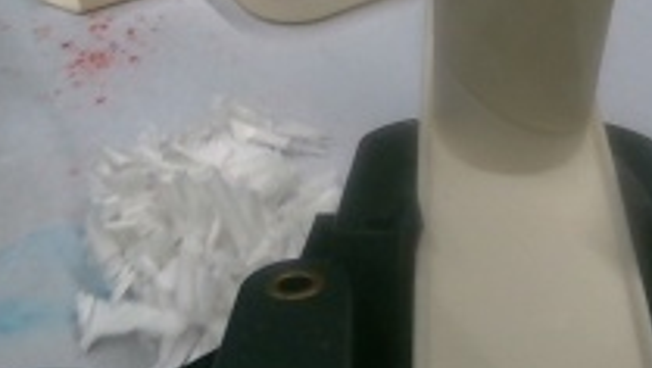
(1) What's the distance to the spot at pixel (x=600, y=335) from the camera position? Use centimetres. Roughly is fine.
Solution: About 7 centimetres.
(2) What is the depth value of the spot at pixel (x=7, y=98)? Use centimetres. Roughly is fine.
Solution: About 33 centimetres.
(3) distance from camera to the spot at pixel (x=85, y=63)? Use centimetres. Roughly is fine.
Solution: About 35 centimetres.
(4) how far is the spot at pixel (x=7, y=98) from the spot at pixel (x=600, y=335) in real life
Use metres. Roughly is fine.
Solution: About 0.31 metres.
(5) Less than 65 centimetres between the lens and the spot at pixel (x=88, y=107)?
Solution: Yes.
